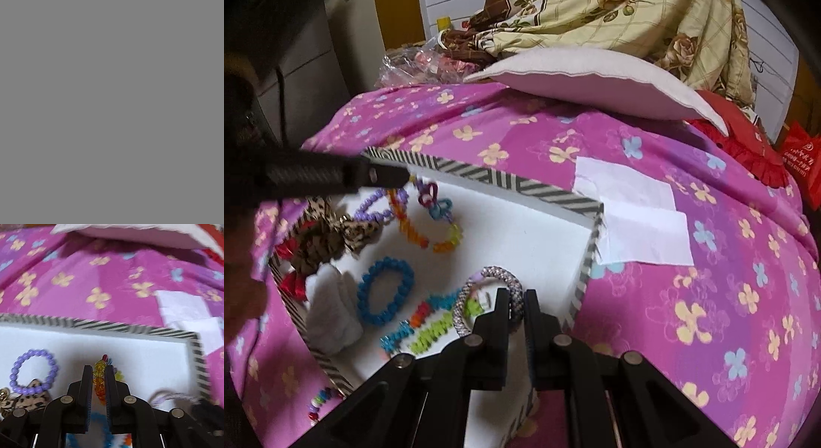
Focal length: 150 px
<question>Who's closer to the camera, pixel (79, 286) or pixel (37, 420)?</question>
<answer>Pixel (37, 420)</answer>
<question>Who's closer to the camera, pixel (16, 258) or pixel (8, 405)?</question>
<answer>Pixel (8, 405)</answer>
<question>Who's closer to the camera, pixel (125, 406) or pixel (145, 349)?</question>
<answer>Pixel (125, 406)</answer>
<question>Checking: how far is pixel (117, 250) from my camera right now? A rough figure will do. Don't use digits.</question>
<answer>Thirty-three centimetres</answer>
